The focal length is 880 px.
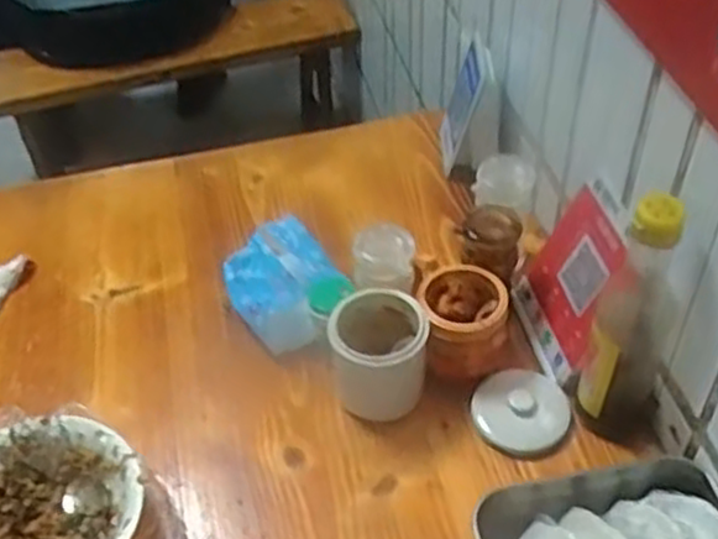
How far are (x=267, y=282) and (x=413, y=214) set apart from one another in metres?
0.207

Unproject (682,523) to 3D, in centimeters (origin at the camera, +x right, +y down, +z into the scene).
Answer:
(25.0, 19.6, 68.6)

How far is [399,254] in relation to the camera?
0.804m

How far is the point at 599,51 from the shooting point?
0.761m

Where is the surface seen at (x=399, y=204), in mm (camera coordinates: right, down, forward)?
(47, -74, 1012)

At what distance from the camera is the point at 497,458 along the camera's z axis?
780mm

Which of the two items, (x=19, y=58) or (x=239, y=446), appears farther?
(x=19, y=58)

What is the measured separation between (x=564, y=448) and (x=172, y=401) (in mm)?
367

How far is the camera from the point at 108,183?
107.2 centimetres

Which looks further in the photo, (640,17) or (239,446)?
(239,446)

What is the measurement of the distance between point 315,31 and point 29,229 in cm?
103.6

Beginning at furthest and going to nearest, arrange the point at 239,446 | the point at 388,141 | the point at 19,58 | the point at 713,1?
the point at 19,58
the point at 388,141
the point at 239,446
the point at 713,1

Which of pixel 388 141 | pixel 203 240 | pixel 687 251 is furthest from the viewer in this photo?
pixel 388 141

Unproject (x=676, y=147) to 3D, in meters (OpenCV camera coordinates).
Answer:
(0.237, -0.091, 0.663)

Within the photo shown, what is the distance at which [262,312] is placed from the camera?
33.46 inches

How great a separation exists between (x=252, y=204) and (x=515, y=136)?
0.310 m

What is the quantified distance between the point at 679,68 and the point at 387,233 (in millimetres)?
289

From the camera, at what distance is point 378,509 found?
0.751 metres

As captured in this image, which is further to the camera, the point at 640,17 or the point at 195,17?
the point at 195,17

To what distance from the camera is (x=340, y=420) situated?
814mm

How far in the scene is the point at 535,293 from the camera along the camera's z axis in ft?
2.837

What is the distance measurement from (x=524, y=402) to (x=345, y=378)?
0.163 metres

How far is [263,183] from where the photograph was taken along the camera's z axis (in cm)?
105.2
